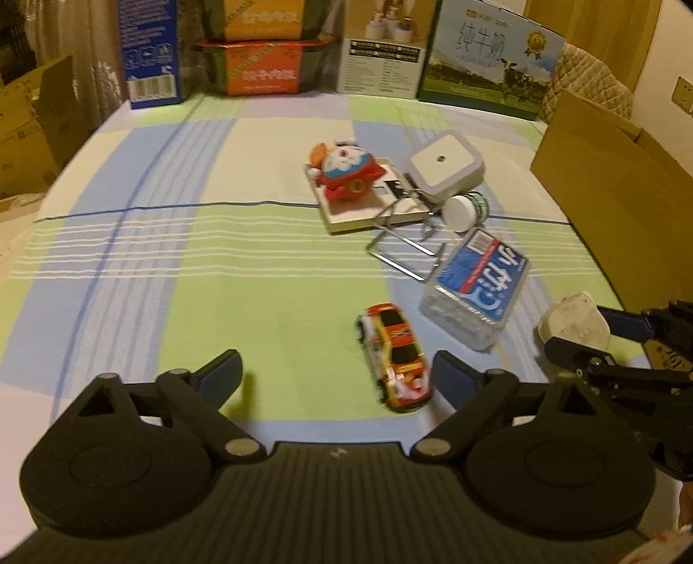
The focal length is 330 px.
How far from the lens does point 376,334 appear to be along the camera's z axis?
17.9 cm

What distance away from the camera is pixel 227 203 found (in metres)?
0.255

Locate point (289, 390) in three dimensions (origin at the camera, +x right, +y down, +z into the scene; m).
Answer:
(-0.031, 0.059, 0.168)

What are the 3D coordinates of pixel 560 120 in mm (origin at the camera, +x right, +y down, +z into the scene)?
(259, -191, 293)

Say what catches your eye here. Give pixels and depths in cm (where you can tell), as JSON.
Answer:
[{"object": "plug", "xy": [573, 321], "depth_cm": 17.1}, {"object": "red plush toy", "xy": [346, 172], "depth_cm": 23.9}, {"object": "small white-capped bottle", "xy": [466, 210], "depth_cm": 25.3}, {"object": "wire stand", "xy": [407, 247]}]

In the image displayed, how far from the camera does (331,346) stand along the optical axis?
0.189m

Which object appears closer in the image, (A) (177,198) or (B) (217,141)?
(A) (177,198)

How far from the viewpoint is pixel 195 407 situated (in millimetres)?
73

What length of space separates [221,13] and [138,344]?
388mm

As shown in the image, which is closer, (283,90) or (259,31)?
(259,31)

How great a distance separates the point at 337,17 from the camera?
34.9cm

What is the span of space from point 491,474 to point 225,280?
0.196 m

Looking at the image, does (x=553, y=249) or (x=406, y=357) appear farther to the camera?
(x=553, y=249)

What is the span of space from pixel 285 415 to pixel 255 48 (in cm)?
41.5

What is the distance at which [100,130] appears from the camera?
1.051ft

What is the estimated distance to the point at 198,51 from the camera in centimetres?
33.2

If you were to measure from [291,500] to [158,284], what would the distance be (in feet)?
0.645

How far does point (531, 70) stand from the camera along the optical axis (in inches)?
16.65
